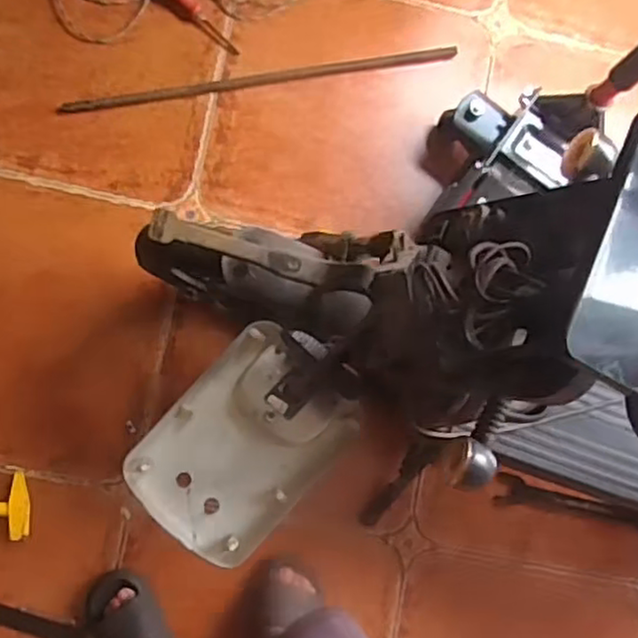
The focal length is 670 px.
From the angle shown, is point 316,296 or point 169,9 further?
point 169,9

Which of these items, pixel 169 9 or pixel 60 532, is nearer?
pixel 60 532

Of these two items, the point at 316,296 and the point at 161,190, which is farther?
the point at 161,190

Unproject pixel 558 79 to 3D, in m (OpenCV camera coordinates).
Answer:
(0.432, -0.430, 1.323)

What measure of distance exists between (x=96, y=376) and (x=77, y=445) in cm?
11.9

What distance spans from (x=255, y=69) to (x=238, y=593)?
904mm

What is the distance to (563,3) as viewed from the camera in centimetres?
133.2

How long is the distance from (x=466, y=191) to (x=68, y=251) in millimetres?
682

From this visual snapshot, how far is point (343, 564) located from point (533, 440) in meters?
0.424

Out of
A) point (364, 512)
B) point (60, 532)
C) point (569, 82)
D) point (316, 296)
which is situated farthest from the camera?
point (569, 82)

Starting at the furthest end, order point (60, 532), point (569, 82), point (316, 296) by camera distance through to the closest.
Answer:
point (569, 82)
point (60, 532)
point (316, 296)

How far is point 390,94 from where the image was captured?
1.255m

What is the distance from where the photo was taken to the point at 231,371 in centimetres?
76.7

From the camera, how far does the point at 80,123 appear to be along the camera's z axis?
113.3cm

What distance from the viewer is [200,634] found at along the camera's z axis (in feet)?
3.508

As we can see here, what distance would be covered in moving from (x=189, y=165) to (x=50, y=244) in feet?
0.903

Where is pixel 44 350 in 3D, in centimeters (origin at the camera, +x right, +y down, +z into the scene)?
(-47.9, 5.6, 113.0)

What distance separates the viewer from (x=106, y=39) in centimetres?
115.4

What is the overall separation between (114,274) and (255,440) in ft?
1.749

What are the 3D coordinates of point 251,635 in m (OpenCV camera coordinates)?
(-0.113, 0.537, 1.076)

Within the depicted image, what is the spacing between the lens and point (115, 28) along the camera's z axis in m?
1.158

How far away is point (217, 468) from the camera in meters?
0.758

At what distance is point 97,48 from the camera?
3.777ft
